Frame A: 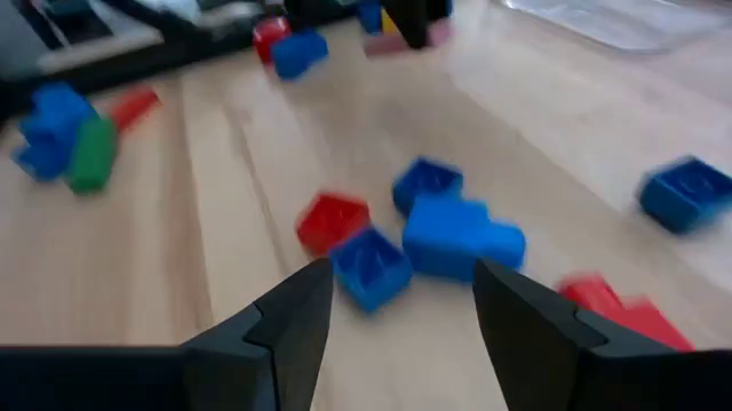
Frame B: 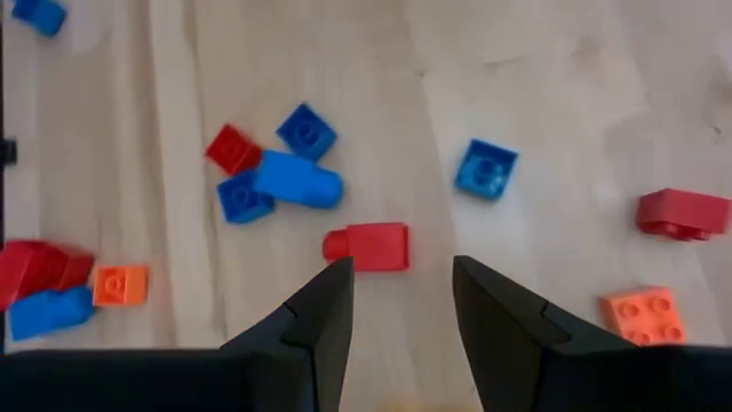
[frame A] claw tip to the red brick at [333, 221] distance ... 10.8 cm
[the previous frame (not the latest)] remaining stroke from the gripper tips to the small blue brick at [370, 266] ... 6.9 cm
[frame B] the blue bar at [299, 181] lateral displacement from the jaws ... left by 5.9 cm
